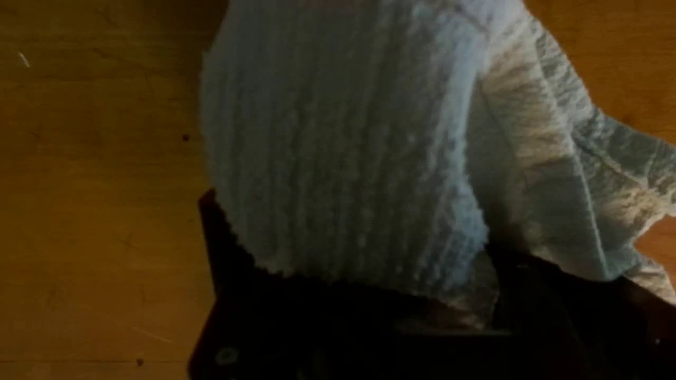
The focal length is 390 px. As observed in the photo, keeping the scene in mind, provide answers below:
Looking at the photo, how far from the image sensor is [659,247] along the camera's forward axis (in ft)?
0.906

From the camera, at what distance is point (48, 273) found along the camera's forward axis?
265 millimetres

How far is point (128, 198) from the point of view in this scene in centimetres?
25.3

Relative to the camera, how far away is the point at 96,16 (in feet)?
0.729

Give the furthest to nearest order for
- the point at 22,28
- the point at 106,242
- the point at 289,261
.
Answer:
the point at 106,242, the point at 22,28, the point at 289,261

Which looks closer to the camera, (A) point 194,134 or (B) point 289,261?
(B) point 289,261

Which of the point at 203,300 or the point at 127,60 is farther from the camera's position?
the point at 203,300

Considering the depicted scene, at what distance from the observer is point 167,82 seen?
0.234 meters

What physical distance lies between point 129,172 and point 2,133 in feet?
0.251

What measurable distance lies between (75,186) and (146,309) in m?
0.097

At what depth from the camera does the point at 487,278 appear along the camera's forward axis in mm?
105

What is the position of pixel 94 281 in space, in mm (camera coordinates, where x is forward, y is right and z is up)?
(268, -169, -61)

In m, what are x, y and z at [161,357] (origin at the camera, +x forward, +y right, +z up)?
(0.286, -0.132, -0.122)

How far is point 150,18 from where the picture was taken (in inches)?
8.81

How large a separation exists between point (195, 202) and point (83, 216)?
2.89 inches

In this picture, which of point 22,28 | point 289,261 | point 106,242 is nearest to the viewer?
point 289,261

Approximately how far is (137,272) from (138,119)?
105 millimetres

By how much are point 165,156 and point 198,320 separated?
121 mm

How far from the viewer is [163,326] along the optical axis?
0.280 metres

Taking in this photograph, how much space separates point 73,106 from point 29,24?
1.93 inches

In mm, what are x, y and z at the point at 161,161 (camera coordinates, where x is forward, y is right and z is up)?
(247, -113, 20)

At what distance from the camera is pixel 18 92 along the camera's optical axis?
232mm

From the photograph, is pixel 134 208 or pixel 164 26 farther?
pixel 134 208
